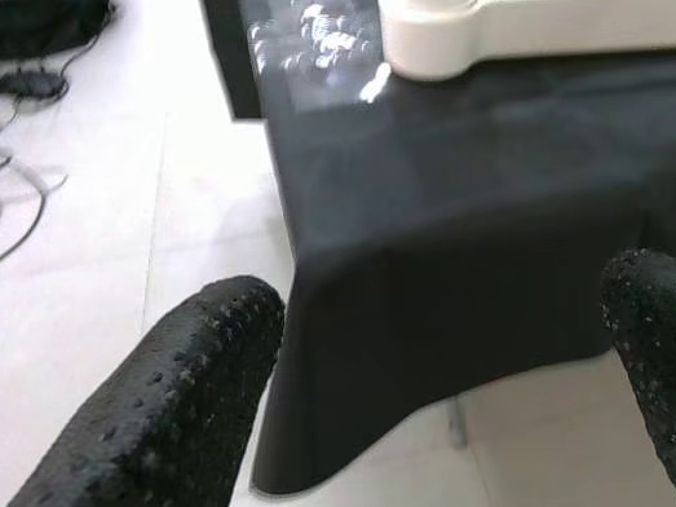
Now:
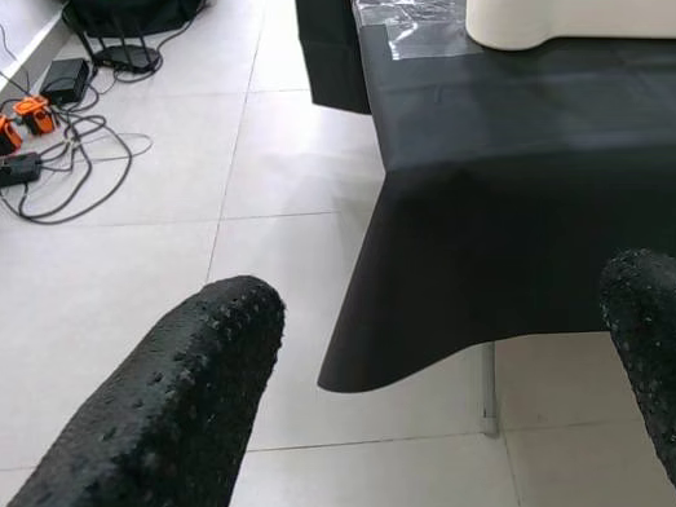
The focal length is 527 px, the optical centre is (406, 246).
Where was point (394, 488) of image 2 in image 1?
out of view
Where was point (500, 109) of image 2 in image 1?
[422, 160]
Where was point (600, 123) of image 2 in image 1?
[532, 167]
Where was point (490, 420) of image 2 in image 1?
[456, 432]
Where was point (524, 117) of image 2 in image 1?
[449, 167]
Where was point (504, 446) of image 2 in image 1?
[473, 456]
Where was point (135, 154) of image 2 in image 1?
[48, 190]
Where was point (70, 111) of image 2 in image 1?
out of view
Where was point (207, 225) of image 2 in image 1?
[137, 260]
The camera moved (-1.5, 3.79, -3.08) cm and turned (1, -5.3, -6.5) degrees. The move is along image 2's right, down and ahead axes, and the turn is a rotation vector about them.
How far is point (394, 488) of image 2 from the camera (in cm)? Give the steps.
Same point in image 1: out of view, so can't triangulate
Estimated depth ≈ 80.9 cm
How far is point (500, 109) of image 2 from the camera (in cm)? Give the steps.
Same point in image 1: (422, 160)
Lens distortion: small
Corrected for the turn = (422, 160) rotated by (-1, 5.3, 6.5) degrees = (480, 174)
Parallax in y = 174 - 109 = 65 px
Pixels from centre = 174 - 246 = -72 px
Depth = (focal length × move down - pixels from centre × move ahead) / parallax = (527 × 3.79 - (-72) × (-3.08)) / 65 = (1997.33 - 221.76) / 65 = 1775.57 / 65 = 27.3 cm
